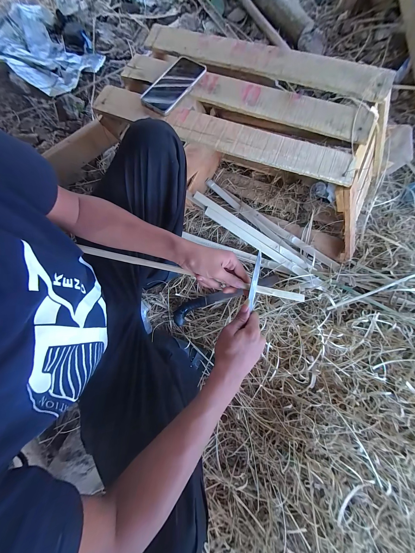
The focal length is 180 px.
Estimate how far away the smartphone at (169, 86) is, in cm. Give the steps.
Edge pixels: (194, 61), (149, 109)
Physical size parallel to the image plane ≈ 15.5 cm
Size in the image = √((194 − 149)² + (109 − 61)²) = 66 px
Distance from the camera = focal length × physical size ÷ size in the image = 180 × 15.5 ÷ 66 = 42.3 cm
